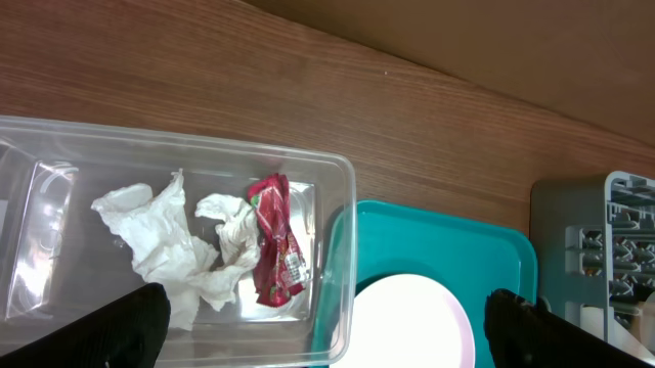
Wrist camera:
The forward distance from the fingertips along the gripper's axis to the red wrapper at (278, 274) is 20 centimeters.
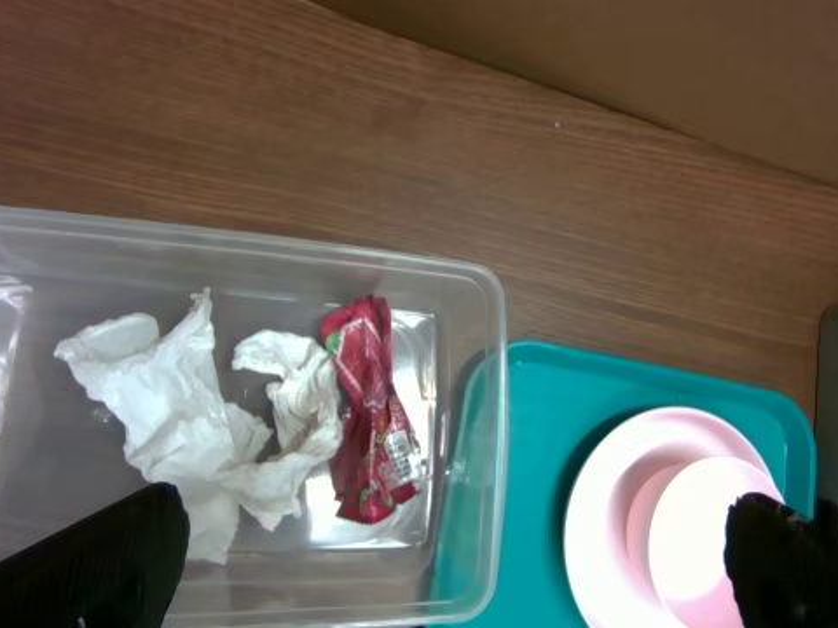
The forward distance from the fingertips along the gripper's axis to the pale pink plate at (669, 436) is 27 centimeters.
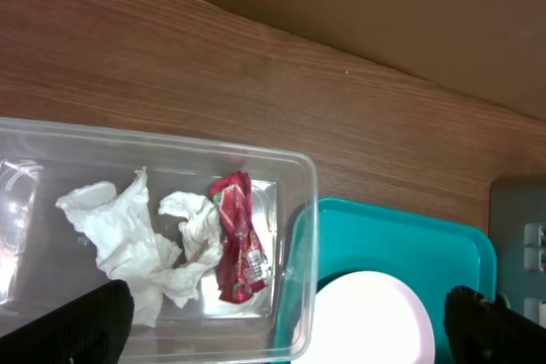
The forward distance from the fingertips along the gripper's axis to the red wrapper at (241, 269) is 20 centimeters.
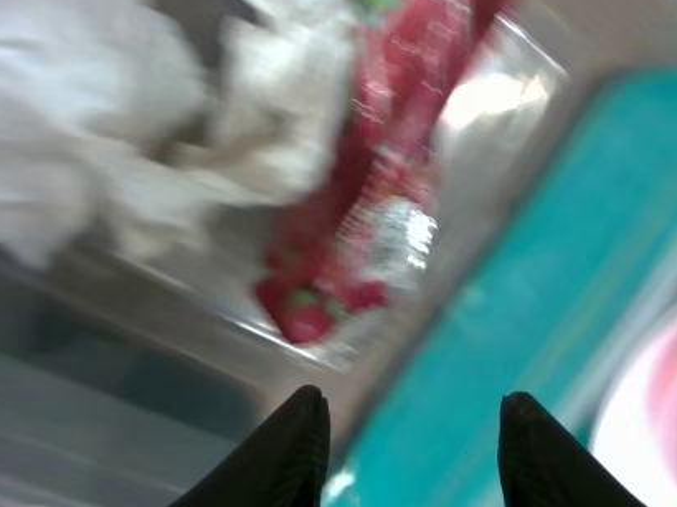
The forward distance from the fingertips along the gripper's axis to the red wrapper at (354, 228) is 9 centimeters.
